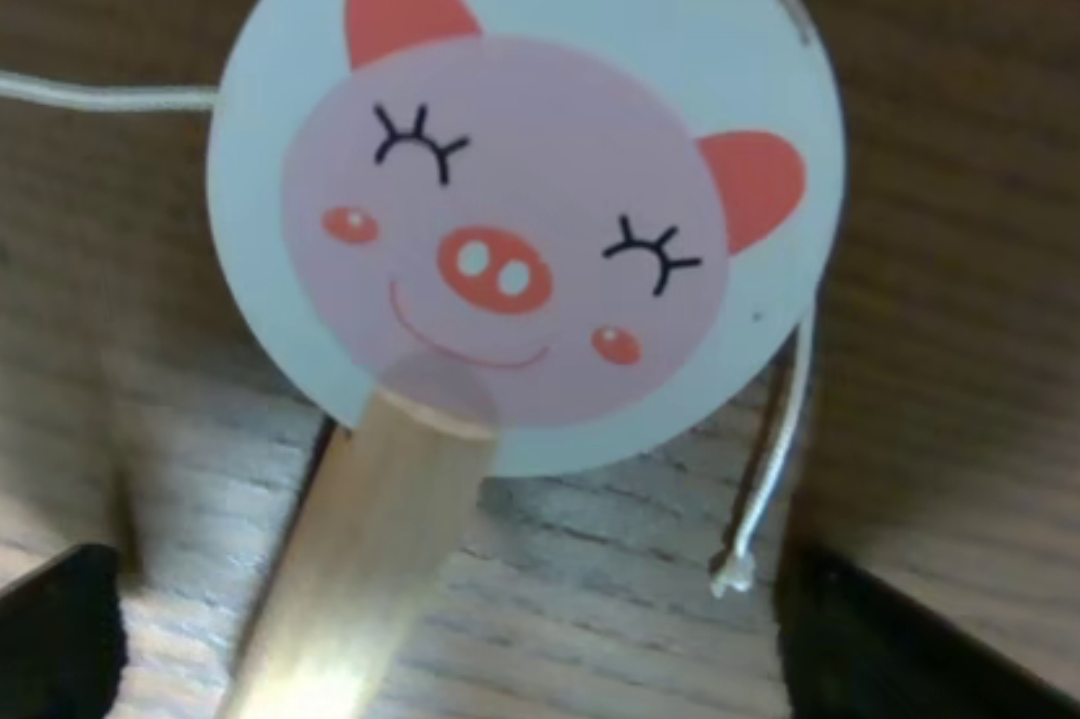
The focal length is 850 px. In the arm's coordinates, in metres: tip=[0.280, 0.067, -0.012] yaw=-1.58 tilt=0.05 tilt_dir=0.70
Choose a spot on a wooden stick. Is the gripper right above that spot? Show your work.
Wooden stick: at (363, 582)
Going straight down, the gripper lands at: (433, 578)
Gap right in the picture ≈ -0.006 m
Gap up in the picture ≈ 0.013 m
Picture right, in the arm's axes = (cos(yaw), sin(yaw)) = (cos(-1.58), sin(-1.58)) = (-0.009, -1.000)
Picture up, in the arm's axes = (-sin(yaw), cos(yaw)) = (1.000, -0.009)
Move = gap right × picture right + gap up × picture up = -0.006 × (-0.009, -1.000) + 0.013 × (1.000, -0.009) = (0.013, 0.006) m
Target = tip + move = (0.280, 0.067) + (0.013, 0.006) = (0.293, 0.073) m
Distance to move = √(0.013² + 0.006²) = 0.014 m
Lined up (within 0.02 m)? 0.014 < 0.02, so yes
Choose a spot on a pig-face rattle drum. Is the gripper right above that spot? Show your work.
Pig-face rattle drum: at (526, 165)
Going straight down, the gripper lands at: (433, 578)
Gap right in the picture ≈ 0.008 m
Gap up in the picture ≈ 0.053 m
Picture right, in the arm's axes = (cos(yaw), sin(yaw)) = (cos(-1.58), sin(-1.58)) = (-0.009, -1.000)
Picture up, in the arm's axes = (-sin(yaw), cos(yaw)) = (1.000, -0.009)
Move = gap right × picture right + gap up × picture up = 0.008 × (-0.009, -1.000) + 0.053 × (1.000, -0.009) = (0.053, -0.008) m
Target = tip + move = (0.280, 0.067) + (0.053, -0.008) = (0.333, 0.059) m
Distance to move = √(0.053² + (-0.008)²) = 0.054 m
Lined up (within 0.02 m)? 0.054 ≥ 0.02, so no
